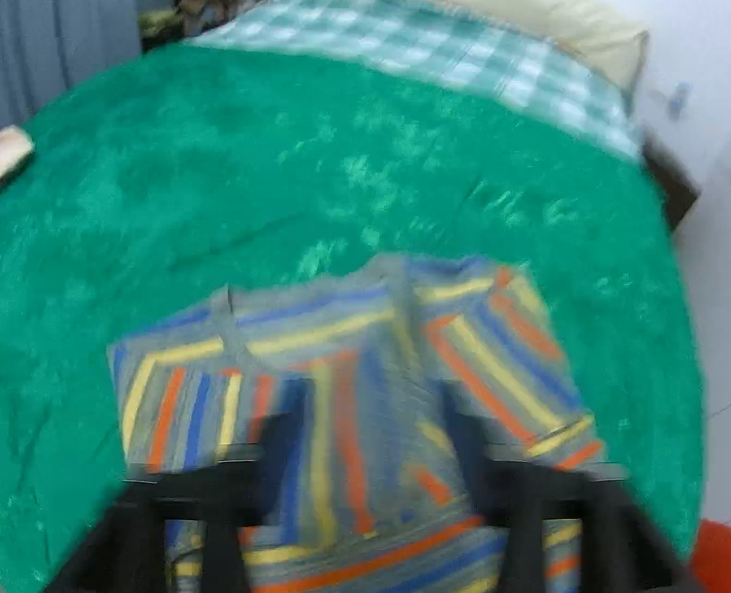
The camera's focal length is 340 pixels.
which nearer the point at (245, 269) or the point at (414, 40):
The point at (245, 269).
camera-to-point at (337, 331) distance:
0.275 m.
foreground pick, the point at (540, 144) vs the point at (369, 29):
The point at (540, 144).
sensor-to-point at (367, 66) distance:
0.745 m.
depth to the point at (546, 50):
0.859 m.
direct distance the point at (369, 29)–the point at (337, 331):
1.179 m.
